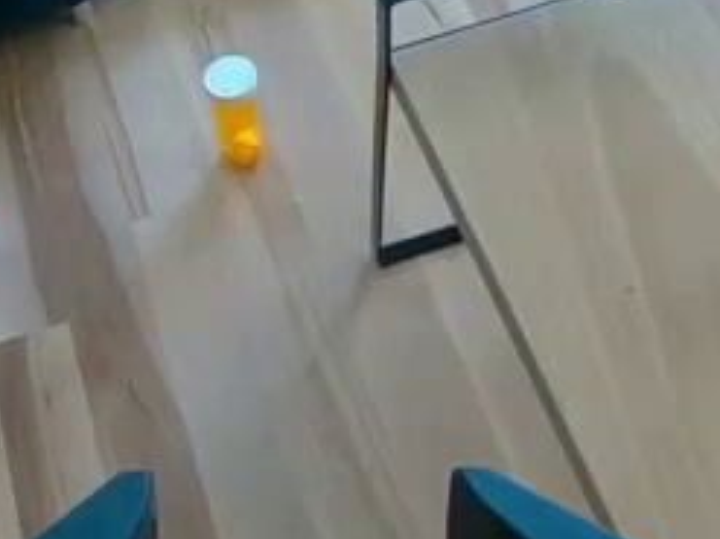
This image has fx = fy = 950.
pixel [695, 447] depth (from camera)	28 cm
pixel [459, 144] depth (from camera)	34 cm
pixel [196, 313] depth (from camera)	47 cm
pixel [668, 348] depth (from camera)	30 cm
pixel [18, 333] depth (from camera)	47 cm
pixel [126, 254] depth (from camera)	49 cm
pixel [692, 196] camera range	33 cm
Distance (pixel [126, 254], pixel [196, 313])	5 cm
